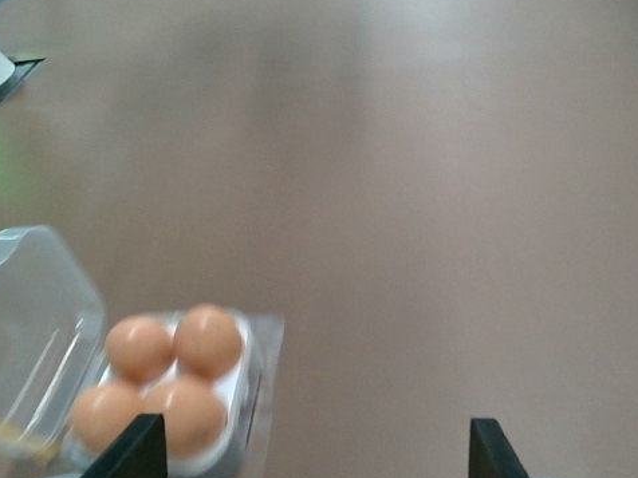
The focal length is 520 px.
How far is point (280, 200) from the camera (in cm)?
47.0
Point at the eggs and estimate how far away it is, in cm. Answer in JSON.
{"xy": [208, 339], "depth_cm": 30.5}
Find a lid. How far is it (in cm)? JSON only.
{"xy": [4, 319], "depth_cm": 28.3}
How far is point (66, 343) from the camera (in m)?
0.332
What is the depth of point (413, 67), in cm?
60.4
